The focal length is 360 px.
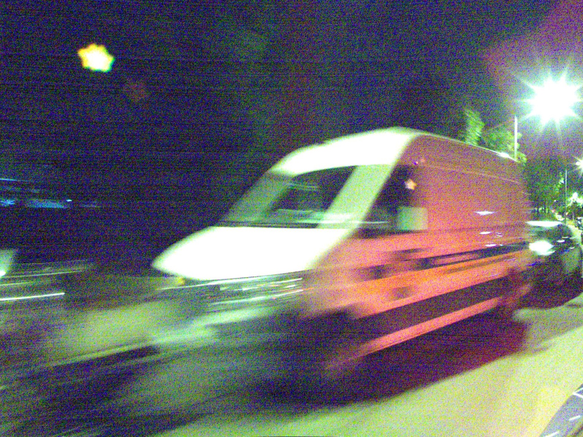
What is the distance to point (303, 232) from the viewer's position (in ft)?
10.1

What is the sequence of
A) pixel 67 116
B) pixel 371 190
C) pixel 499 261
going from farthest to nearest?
pixel 67 116
pixel 499 261
pixel 371 190

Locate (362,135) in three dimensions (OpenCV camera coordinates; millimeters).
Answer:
(861, -954, 4322)

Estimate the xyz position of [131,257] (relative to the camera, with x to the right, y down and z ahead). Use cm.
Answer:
(-358, 84, 816)

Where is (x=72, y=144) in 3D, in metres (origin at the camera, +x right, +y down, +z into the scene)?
(-3.63, -1.18, 6.02)

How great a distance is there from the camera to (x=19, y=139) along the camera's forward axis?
693 centimetres

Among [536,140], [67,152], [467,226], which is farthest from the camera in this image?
[536,140]

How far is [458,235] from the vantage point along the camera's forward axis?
4281mm

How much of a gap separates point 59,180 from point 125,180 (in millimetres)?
1649

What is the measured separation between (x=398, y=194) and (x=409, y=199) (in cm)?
20

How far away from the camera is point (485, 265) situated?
4718mm

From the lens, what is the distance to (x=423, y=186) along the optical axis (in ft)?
12.9

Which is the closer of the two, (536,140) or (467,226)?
(467,226)

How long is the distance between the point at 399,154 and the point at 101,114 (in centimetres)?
523

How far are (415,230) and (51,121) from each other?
6787 millimetres

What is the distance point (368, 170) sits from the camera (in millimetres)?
3458

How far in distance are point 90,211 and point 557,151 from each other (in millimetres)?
45759

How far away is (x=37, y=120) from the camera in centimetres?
622

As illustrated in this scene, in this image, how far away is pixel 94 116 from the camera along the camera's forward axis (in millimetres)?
6098

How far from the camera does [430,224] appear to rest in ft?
13.0

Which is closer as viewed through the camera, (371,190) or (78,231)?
(371,190)

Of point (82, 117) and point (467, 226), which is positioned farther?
point (82, 117)

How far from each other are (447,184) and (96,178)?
5502mm
